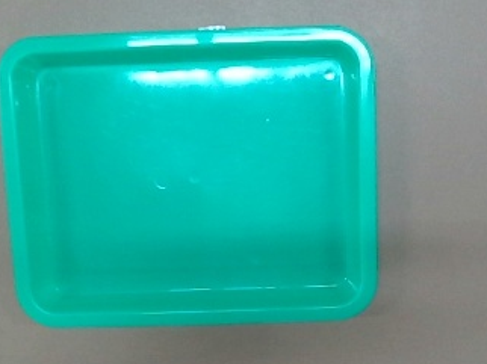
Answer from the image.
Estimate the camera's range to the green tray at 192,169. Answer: About 551 millimetres.
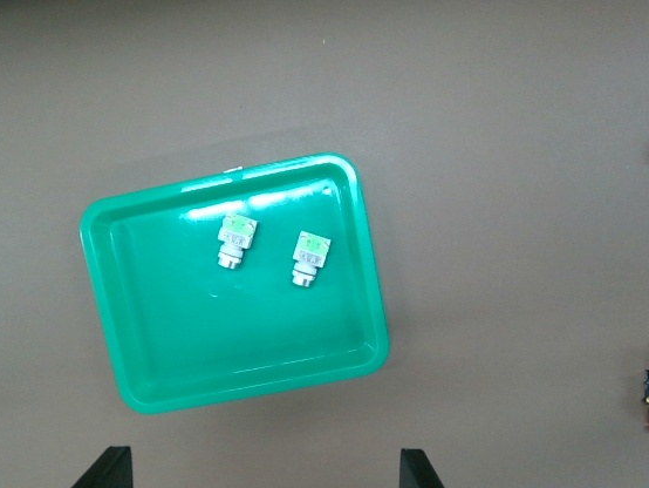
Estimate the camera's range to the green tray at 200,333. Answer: About 571 millimetres.
